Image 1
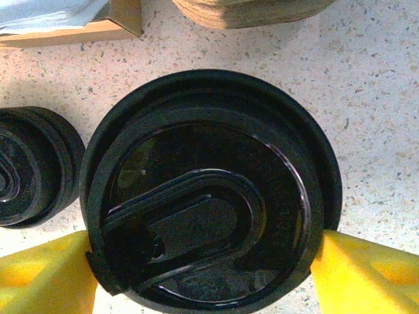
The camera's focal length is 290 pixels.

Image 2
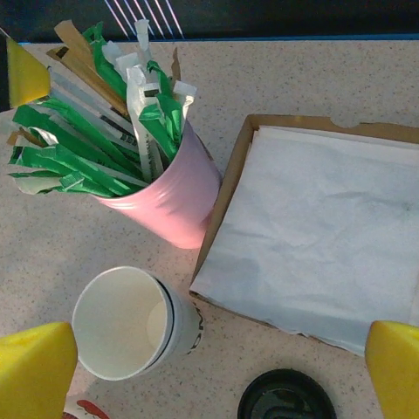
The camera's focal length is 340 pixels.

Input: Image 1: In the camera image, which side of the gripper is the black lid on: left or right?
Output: left
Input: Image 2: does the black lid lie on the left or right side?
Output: right
